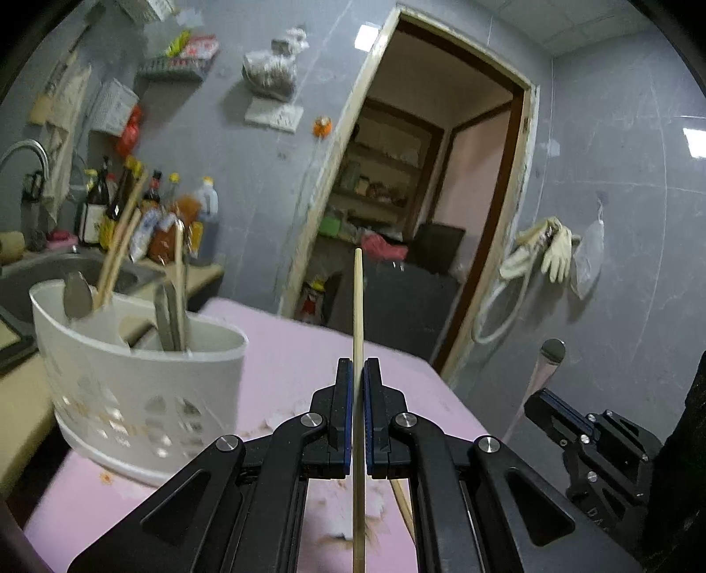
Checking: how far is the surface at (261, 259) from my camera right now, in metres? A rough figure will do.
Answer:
~0.80 m
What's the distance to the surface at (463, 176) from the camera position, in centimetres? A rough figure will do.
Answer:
~160 cm
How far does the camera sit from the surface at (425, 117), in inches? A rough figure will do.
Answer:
~73 in
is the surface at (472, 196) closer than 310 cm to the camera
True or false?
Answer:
true
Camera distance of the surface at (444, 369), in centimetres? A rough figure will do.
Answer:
~111 cm
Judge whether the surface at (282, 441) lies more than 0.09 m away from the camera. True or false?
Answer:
false
